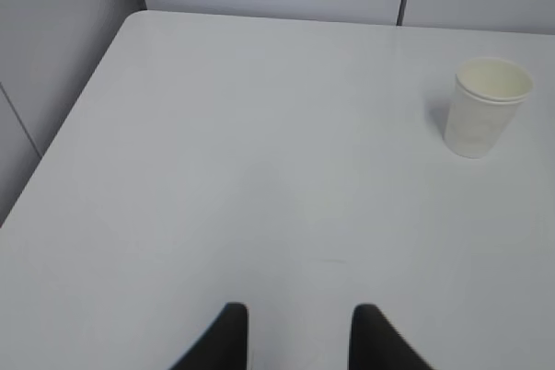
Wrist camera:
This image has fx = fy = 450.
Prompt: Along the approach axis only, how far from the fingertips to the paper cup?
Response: Around 15.3 inches forward.

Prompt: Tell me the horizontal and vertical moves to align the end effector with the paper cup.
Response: 8.0 inches to the right and 0.7 inches up, roughly.

